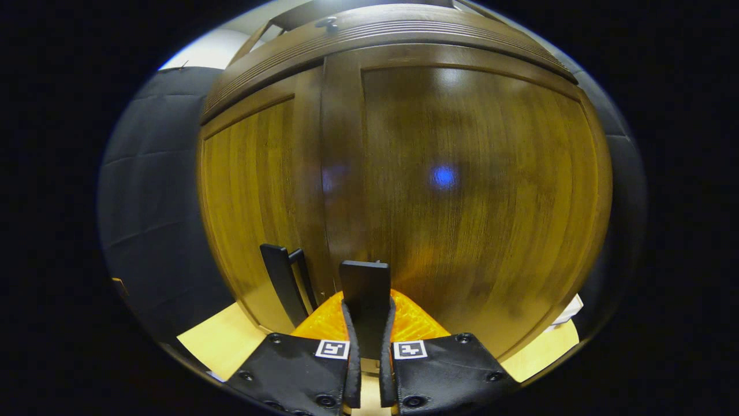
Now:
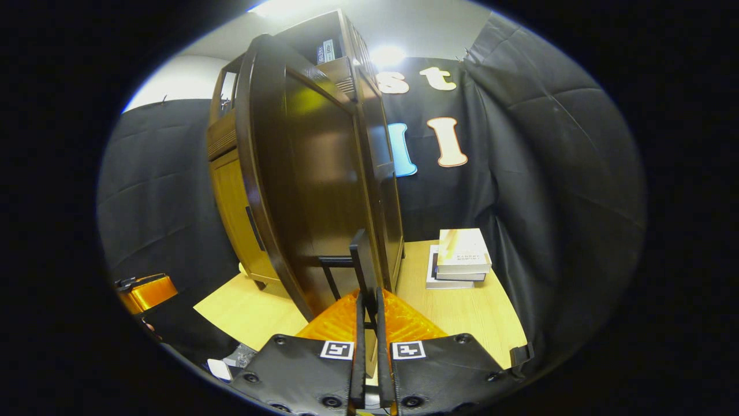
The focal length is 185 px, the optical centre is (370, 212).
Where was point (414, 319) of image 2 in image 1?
on the gripper
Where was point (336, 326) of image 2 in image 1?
on the gripper
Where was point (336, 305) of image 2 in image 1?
on the gripper
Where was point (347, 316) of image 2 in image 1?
on the gripper
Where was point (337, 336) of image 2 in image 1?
on the gripper
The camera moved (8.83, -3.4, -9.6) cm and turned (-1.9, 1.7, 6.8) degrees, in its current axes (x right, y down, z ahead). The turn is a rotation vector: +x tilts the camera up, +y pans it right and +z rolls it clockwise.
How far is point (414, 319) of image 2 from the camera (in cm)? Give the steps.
Same point in image 1: it moves with the camera, so can't triangulate
Depth ≈ 8.8 cm
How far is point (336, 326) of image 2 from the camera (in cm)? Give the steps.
Same point in image 1: it moves with the camera, so can't triangulate
Depth ≈ 8.2 cm
